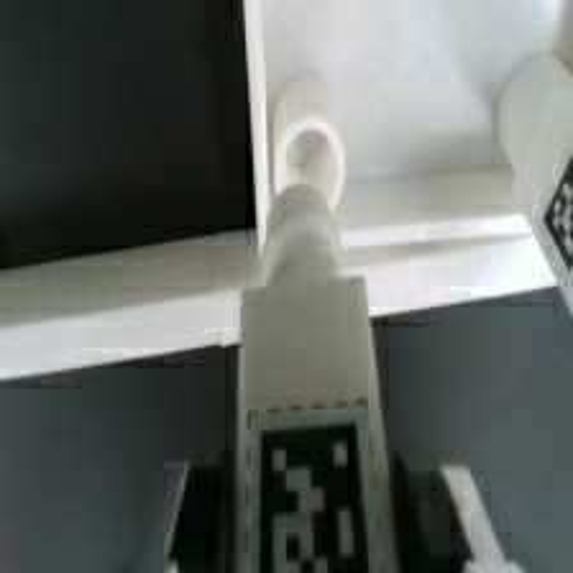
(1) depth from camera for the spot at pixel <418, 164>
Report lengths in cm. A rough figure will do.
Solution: About 22 cm.
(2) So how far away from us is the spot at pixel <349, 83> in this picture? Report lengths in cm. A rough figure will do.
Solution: It's 20 cm away.
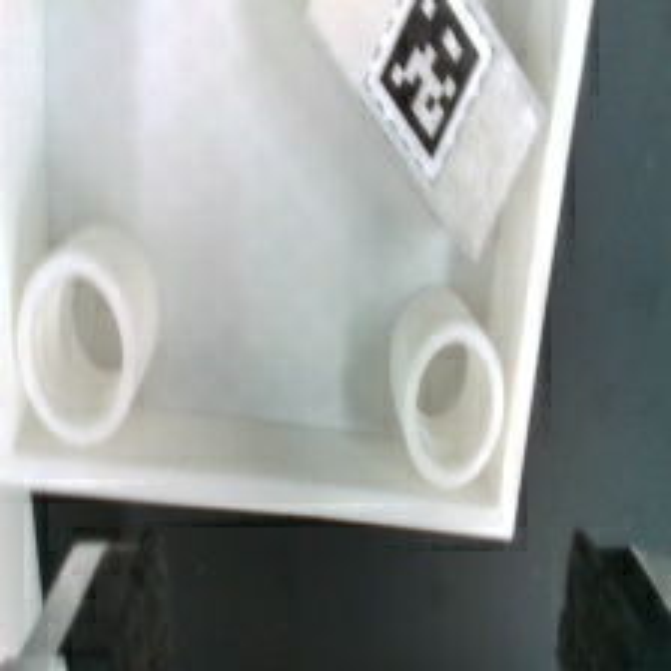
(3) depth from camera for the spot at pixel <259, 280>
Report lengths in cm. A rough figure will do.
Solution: About 17 cm.
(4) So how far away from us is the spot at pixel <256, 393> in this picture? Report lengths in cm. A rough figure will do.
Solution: It's 18 cm away.
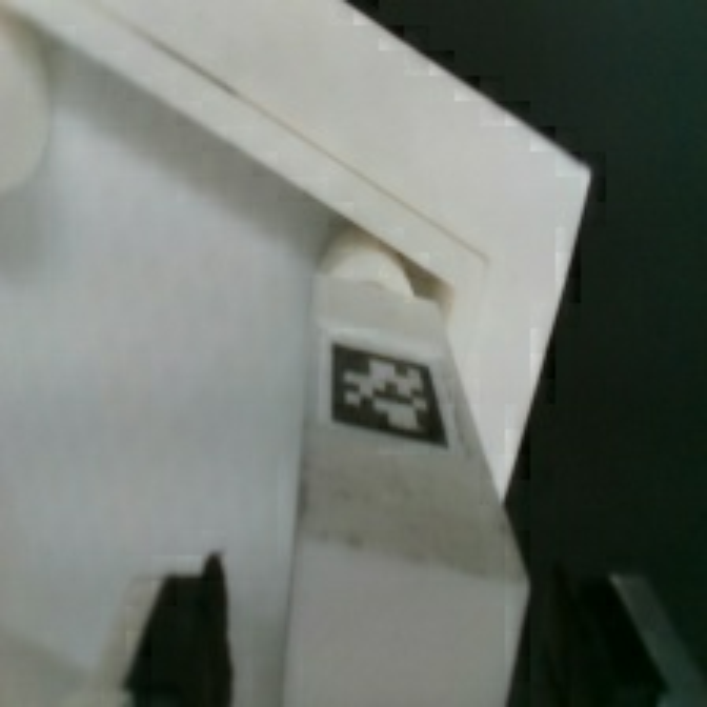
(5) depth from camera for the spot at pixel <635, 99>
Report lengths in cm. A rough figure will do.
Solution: About 16 cm.
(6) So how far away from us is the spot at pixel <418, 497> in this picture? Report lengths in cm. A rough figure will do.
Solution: It's 8 cm away.
